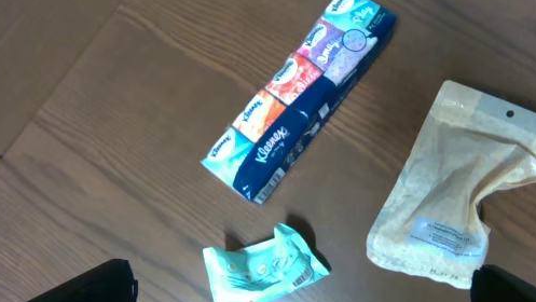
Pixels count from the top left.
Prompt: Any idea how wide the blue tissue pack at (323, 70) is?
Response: 7.9 centimetres

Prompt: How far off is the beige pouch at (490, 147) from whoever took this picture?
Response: 36.8 centimetres

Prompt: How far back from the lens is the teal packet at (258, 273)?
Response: 37.7 centimetres

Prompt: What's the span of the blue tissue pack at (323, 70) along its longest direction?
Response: 26.4 centimetres

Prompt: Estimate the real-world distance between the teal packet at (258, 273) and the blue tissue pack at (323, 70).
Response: 23.1 centimetres

